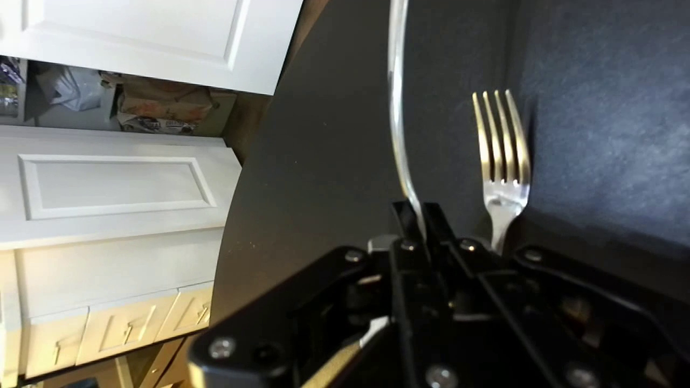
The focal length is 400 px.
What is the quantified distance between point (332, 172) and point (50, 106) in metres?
2.03

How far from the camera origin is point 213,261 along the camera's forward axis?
1661 millimetres

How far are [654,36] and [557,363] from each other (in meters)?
0.15

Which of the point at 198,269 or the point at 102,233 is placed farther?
the point at 198,269

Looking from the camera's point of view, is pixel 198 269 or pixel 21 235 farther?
pixel 198 269

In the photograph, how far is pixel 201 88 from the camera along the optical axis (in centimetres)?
182.7

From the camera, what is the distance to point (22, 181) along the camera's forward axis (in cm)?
131.8

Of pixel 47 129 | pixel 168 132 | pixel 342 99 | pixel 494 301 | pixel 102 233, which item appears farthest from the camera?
pixel 168 132

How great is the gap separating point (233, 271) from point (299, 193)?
5.85 inches

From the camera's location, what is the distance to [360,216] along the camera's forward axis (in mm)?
284

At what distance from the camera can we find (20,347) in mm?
1262

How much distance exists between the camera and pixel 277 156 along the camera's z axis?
1.177ft

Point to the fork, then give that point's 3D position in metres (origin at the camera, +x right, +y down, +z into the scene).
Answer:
[501,199], at (0.080, 0.002, 0.205)

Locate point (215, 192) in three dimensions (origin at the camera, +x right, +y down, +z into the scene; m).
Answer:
(-0.572, -0.014, 1.714)

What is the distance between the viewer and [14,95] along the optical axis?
1.60m

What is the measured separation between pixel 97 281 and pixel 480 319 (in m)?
1.57

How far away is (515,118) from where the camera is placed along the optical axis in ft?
0.65

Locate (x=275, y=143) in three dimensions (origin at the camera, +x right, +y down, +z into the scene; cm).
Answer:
(-6.5, -4.7, 36.0)
